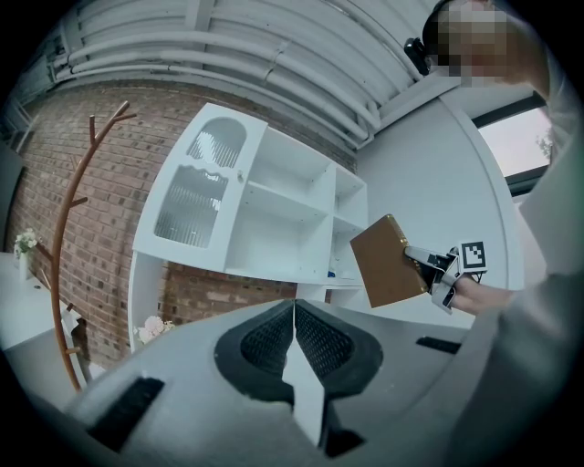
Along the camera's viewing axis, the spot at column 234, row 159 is forty-four centimetres out.
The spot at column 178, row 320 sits fifty-one centimetres from the camera.
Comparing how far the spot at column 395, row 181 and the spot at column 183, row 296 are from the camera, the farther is the spot at column 395, row 181.
